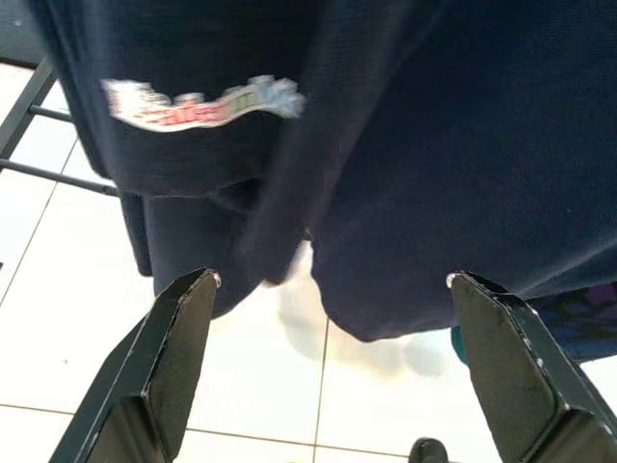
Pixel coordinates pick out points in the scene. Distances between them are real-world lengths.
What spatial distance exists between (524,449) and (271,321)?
2.436 ft

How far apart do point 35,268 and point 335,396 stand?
63.4 centimetres

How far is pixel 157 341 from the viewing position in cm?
7.6

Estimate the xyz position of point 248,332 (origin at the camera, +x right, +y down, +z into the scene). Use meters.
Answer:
(-0.126, 0.206, 0.782)

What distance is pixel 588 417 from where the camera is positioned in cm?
6.3

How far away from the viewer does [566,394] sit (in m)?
0.066

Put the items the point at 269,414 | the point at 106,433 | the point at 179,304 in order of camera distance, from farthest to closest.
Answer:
the point at 269,414, the point at 179,304, the point at 106,433

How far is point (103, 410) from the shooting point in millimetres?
64

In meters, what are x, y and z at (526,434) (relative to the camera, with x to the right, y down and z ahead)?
(0.042, 0.040, 0.076)

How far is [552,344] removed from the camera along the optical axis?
7.5 cm

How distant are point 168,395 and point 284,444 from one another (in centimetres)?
74.0

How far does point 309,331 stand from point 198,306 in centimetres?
73.2

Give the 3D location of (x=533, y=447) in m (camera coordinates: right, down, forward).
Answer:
(0.044, 0.043, 0.077)

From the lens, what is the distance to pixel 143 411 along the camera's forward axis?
67 millimetres

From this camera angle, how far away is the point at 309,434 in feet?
2.399

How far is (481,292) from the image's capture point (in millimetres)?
98

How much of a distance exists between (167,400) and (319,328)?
75.5 centimetres

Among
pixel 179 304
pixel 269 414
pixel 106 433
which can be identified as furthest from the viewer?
pixel 269 414

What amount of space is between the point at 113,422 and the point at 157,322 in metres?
0.021

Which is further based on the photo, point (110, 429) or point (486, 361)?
point (486, 361)

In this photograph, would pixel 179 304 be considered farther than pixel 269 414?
No

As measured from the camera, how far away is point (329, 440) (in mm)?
734

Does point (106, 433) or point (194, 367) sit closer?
point (106, 433)
